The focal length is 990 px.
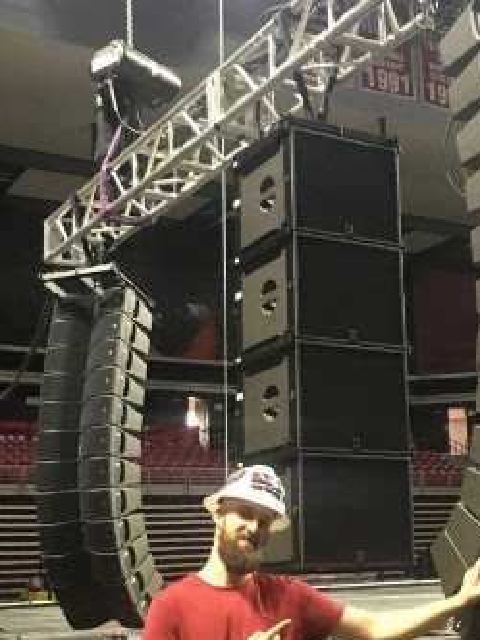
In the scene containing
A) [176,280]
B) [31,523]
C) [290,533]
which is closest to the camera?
[290,533]

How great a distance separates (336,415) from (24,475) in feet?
31.9

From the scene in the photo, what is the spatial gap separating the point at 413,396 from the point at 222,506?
621 inches

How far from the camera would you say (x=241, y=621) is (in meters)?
1.98

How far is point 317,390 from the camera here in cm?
433

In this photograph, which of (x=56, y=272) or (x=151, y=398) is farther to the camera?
(x=151, y=398)

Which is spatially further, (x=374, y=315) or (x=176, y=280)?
(x=176, y=280)

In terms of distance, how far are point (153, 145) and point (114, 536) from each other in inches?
106

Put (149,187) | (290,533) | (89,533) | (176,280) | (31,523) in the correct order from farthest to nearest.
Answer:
(176,280) → (31,523) → (149,187) → (89,533) → (290,533)

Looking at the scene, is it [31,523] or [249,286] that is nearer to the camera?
[249,286]

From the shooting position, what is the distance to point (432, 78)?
11.7 meters

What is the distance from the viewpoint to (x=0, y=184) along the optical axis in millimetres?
15310

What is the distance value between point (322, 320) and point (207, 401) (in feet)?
42.2

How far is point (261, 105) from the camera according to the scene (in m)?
6.19

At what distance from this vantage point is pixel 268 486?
2019 millimetres

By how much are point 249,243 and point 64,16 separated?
6585mm

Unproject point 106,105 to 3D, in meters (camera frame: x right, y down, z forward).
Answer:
(-0.88, -1.42, 6.70)

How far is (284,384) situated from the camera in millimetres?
4329

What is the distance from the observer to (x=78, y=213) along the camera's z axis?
306 inches

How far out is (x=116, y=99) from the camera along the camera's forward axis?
6660mm

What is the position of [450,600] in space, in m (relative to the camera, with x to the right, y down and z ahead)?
(0.48, 0.64, 2.21)

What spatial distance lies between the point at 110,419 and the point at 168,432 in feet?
33.3

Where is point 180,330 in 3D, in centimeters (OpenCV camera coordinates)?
(-98, 18, 1649)
